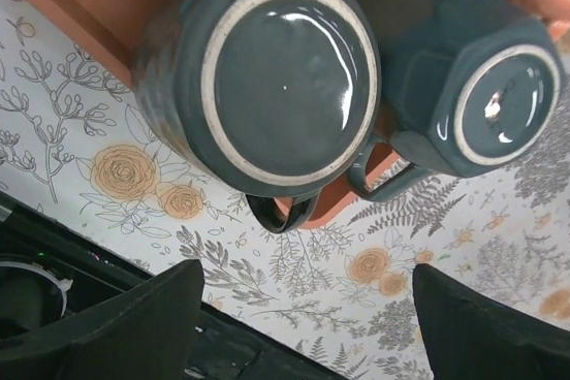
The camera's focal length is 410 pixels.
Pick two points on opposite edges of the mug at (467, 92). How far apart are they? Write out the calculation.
Actual size ~ 6.8 cm
Endpoints: (382, 89), (558, 96)
Size in pixels = sqrt((558 - 382)**2 + (96 - 89)**2) = 176 px
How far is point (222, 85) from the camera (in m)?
0.131
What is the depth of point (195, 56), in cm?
12.6
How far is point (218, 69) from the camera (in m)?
0.129
